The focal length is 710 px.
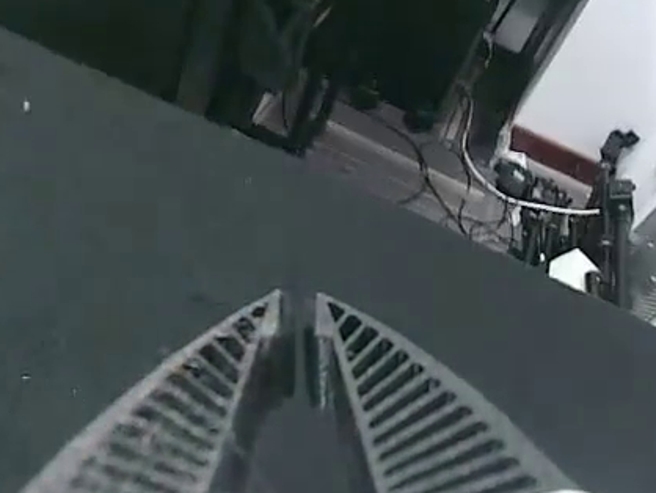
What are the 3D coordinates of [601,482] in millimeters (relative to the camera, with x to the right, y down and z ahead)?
(136, 117, 353)

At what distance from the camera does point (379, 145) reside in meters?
1.55

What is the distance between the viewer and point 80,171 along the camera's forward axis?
1.264ft

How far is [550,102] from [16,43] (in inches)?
54.23

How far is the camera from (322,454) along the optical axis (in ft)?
1.06

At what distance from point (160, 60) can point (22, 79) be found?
0.33m

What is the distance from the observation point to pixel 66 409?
30.6cm

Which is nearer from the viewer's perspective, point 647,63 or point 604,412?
point 604,412

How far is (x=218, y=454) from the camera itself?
9.7cm

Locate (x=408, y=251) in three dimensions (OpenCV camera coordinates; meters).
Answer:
(0.048, 0.003, 0.414)

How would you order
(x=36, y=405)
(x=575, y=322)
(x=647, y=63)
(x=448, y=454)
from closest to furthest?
(x=448, y=454) → (x=36, y=405) → (x=575, y=322) → (x=647, y=63)

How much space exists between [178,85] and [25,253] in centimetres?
44.2

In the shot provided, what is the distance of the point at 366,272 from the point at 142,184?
13.2 cm

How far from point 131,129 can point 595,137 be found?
140.2cm

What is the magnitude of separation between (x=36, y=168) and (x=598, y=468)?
327 mm

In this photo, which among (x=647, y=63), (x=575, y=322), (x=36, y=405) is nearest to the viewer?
(x=36, y=405)

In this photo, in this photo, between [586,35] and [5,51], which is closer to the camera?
[5,51]

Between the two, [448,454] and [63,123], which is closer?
[448,454]

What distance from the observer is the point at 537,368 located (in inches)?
15.27

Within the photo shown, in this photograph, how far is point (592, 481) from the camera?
0.35 m

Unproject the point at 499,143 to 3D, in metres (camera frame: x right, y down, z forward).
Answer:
(0.397, -0.237, 1.604)

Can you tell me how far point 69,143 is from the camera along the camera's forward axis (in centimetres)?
39.7

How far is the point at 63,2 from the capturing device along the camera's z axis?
0.68 m
